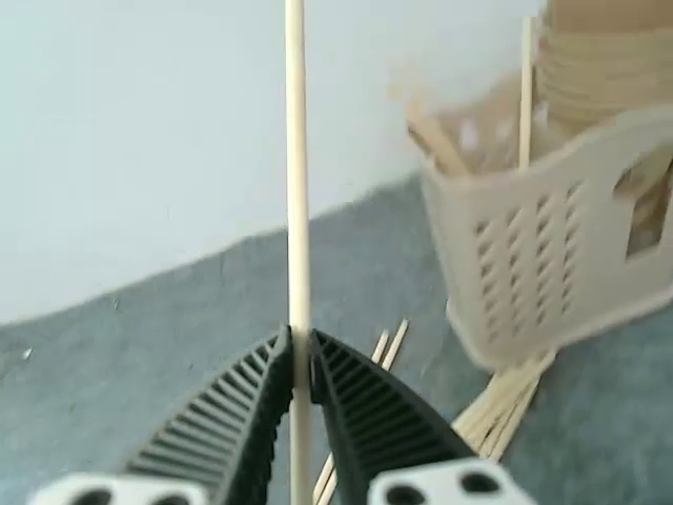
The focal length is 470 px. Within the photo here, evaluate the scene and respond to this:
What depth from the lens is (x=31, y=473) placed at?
375mm

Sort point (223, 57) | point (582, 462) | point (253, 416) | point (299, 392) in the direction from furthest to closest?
point (223, 57)
point (582, 462)
point (299, 392)
point (253, 416)

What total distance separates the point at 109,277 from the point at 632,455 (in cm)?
46.4

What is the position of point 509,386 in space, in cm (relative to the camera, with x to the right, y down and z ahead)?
(10.7, 8.0, 29.3)

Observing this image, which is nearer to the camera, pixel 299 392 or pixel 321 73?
pixel 299 392

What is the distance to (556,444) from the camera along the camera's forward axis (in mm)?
269

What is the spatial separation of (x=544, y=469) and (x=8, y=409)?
43.8 cm

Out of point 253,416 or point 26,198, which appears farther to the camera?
point 26,198

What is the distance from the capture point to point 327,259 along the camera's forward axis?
0.397m

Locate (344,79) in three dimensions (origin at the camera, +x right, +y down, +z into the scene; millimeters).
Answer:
(8, -155, 416)

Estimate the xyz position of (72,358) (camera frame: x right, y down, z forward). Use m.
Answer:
(-0.240, 0.092, 0.433)

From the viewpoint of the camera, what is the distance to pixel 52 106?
39.8 centimetres

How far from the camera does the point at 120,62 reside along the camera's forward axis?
38.4 centimetres

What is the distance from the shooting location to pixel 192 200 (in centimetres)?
45.7

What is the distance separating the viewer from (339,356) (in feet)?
0.375

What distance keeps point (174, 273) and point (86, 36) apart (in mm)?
208

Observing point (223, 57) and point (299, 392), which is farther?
point (223, 57)

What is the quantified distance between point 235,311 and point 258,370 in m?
0.300

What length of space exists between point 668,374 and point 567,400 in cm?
5.7

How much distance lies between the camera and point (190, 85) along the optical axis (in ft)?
1.314

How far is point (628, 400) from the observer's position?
270mm

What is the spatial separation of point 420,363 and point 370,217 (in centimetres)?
14.1

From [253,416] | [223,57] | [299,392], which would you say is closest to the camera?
[253,416]
